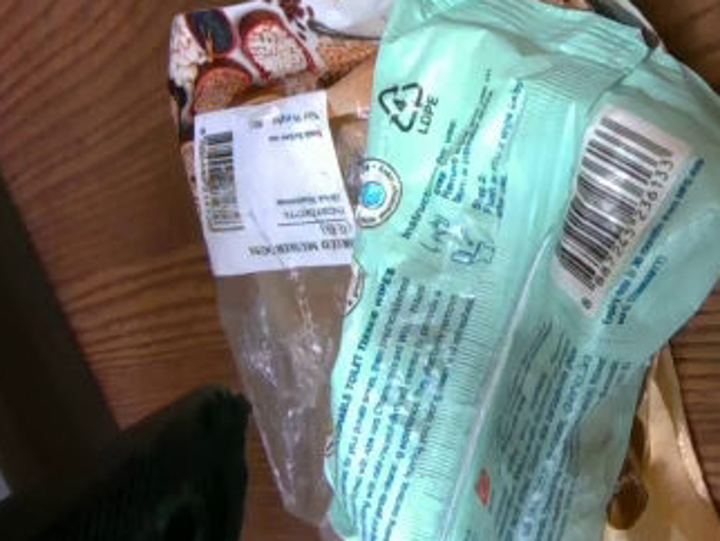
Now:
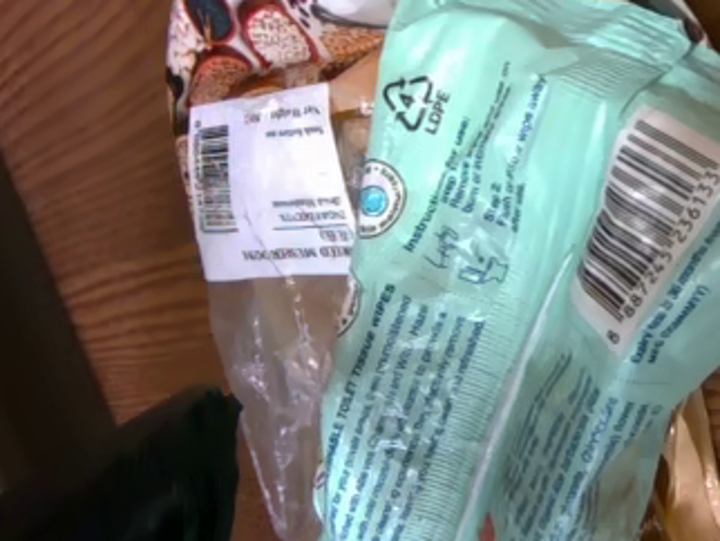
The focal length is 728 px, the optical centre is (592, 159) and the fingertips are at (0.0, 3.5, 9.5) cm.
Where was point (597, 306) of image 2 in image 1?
[572, 278]
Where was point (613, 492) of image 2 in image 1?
[593, 443]
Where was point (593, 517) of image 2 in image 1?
[575, 462]
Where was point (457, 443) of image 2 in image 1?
[453, 408]
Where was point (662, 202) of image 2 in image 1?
[626, 186]
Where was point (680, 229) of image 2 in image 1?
[641, 209]
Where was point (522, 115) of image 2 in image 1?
[503, 115]
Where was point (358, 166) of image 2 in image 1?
[356, 165]
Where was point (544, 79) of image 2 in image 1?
[521, 83]
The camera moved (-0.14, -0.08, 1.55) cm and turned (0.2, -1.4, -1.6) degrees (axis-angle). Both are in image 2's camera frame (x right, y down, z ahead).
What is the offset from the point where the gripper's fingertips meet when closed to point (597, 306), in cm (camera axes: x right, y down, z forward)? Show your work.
Match in image 1: (572, 278)
Lens distortion: small
Corrected for the turn = (572, 278) rotated by (-0.2, 1.4, 1.6) degrees = (586, 280)
Shift in y = 280 - 306 = -26 px
Pixels from centre = 280 - 159 = 121 px
Depth = (focal length · move down - pixels from centre · move ahead) / shift = (728 · (-0.08) - 121 · 1.55) / (-26) = (-58.24 - 187.55) / (-26) = -245.79 / (-26) = 9.5 cm
Right of the camera = (x - centre x) · depth / focal length = (597 - 592) · 9.5 / 728 = 0.1 cm
Down from the camera = (y - centre y) · depth / focal length = (306 - 159) · 9.5 / 728 = 1.9 cm
From the fingertips = (right, down, depth) - fingertips = (0.1, 1.9, 9.5) - (0.0, 3.5, 9.5) = (0.1, -1.6, 0.0) cm
Is that point where the fingertips would close? maybe
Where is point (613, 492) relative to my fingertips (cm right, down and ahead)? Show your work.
Match in image 1: (593, 443)
Lens distortion: small
Corrected for the turn = (593, 443) rotated by (-0.2, 1.4, 1.6) degrees = (603, 446)
Shift in y = 446 - 492 = -46 px
Pixels from centre = 446 - 159 = 287 px
Depth = (focal length · move down - pixels from centre · move ahead) / shift = (728 · (-0.08) - 287 · 1.55) / (-46) = (-58.24 - 444.85) / (-46) = -503.09 / (-46) = 10.9 cm
Right of the camera = (x - centre x) · depth / focal length = (613 - 592) · 10.9 / 728 = 0.3 cm
Down from the camera = (y - centre y) · depth / focal length = (492 - 159) · 10.9 / 728 = 5.0 cm
From the fingertips = (right, down, depth) - fingertips = (0.3, 5.0, 10.9) - (0.0, 3.5, 9.5) = (0.3, 1.5, 1.4) cm
Is that point where the fingertips would close? no
